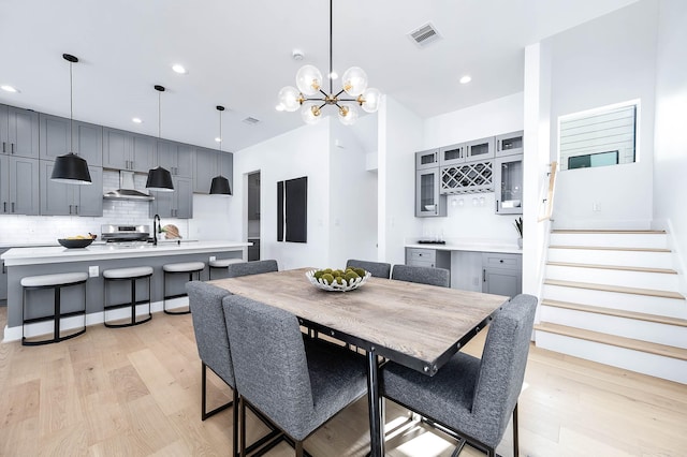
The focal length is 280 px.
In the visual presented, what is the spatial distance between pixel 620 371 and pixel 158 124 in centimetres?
663

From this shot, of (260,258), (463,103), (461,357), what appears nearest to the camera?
(461,357)

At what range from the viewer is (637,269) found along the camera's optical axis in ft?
8.67

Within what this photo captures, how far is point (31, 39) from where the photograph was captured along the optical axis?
2.56m

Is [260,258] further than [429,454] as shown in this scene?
Yes

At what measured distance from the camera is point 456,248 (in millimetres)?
3691

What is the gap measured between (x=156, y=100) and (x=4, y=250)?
3.09 m

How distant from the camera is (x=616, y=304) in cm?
261

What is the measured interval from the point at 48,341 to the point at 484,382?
390 centimetres

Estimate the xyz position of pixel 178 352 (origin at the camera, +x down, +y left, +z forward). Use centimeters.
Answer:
(115, 153, 261)

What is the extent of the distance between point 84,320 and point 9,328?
553mm

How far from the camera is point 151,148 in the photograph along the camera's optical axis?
539cm

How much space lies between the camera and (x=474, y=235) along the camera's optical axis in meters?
4.19

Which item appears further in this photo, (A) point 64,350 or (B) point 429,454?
(A) point 64,350

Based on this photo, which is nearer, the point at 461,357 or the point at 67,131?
the point at 461,357

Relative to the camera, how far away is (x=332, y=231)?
4414 millimetres

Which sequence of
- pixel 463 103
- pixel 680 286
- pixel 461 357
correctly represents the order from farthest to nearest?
1. pixel 463 103
2. pixel 680 286
3. pixel 461 357

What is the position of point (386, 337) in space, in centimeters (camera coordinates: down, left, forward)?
(41, -16, 105)

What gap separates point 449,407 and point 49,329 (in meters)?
4.05

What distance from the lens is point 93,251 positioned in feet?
10.5

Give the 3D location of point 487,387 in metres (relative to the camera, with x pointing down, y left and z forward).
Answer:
(0.58, -0.53, 1.03)

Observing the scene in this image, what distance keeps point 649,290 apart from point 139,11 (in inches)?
197

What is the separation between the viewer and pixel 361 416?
1738 millimetres
